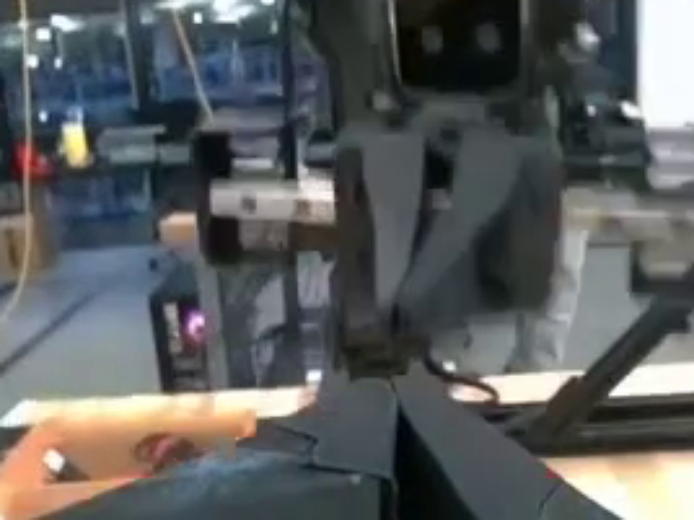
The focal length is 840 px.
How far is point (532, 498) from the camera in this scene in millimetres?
71

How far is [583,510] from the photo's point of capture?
0.07 metres

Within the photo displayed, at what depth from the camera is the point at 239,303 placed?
2.32 metres

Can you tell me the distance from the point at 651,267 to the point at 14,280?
4.49m

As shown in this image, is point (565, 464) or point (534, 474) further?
point (565, 464)

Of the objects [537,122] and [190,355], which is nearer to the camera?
[537,122]

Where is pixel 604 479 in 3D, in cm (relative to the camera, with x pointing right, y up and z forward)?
(20.0, -17.2, 66.0)

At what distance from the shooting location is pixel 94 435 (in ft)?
2.27

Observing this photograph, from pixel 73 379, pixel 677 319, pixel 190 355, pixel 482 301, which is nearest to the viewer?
pixel 482 301

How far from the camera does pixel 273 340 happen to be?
2809mm

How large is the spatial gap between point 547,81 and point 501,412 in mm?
511

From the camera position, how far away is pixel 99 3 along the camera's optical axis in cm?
435.5

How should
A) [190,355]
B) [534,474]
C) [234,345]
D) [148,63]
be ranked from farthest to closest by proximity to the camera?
[148,63], [190,355], [234,345], [534,474]

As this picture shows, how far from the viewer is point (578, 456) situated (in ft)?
2.28

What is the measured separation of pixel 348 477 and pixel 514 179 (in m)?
0.19

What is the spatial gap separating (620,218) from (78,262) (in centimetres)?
447.5

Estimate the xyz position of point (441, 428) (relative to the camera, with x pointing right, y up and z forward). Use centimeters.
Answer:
(1.0, -1.7, 8.7)

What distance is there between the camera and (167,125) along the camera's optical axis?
419.9 centimetres

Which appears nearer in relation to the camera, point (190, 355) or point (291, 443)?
point (291, 443)

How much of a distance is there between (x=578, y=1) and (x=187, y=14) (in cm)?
430.6

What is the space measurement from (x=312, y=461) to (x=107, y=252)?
14.903ft

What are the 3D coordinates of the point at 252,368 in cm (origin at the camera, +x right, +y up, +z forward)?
(-28.3, -32.3, 247.9)

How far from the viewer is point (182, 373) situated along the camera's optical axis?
2624mm
